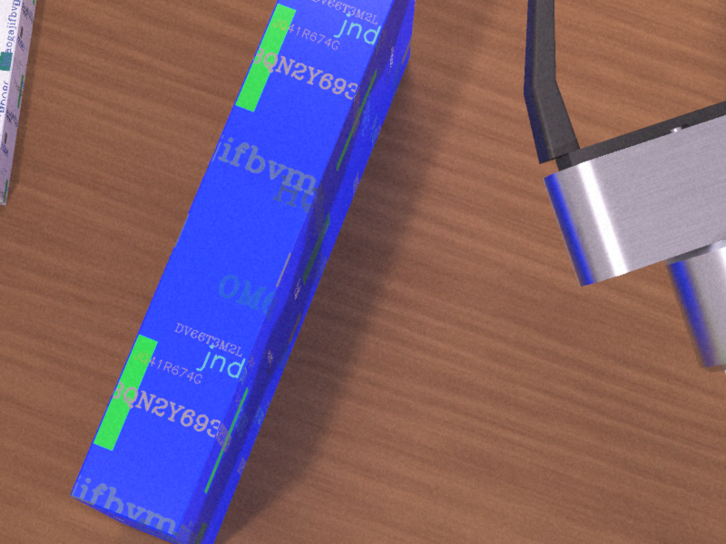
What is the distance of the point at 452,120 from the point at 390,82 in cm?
6.6

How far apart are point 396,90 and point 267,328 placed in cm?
24.5

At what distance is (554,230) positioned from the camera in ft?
3.566

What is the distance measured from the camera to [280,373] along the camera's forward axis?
1.060 m

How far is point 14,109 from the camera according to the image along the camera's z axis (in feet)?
3.546

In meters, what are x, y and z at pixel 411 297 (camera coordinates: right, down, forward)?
(0.027, 0.015, 1.079)

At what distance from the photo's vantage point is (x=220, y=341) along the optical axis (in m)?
0.874

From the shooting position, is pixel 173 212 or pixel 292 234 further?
pixel 173 212

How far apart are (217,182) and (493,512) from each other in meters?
0.280

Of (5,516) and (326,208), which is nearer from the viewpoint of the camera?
(326,208)

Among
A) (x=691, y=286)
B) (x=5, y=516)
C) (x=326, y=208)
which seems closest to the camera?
(x=691, y=286)

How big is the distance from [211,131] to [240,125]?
20.6 cm

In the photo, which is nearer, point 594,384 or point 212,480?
point 212,480

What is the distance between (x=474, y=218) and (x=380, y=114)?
8.3 centimetres

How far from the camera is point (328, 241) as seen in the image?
1045 millimetres

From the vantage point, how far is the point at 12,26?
1.068 metres

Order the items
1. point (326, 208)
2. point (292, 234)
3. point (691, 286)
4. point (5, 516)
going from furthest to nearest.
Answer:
1. point (5, 516)
2. point (326, 208)
3. point (292, 234)
4. point (691, 286)

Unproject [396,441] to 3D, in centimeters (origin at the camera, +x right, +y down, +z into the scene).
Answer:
(1.8, 9.4, 106.3)

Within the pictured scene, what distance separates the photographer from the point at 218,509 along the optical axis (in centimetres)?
100.2

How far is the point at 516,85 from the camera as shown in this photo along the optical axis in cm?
110.3

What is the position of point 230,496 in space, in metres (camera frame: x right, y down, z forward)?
(-0.073, 0.123, 1.041)

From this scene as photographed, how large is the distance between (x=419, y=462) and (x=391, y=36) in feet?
0.813

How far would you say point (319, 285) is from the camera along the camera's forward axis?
1080mm
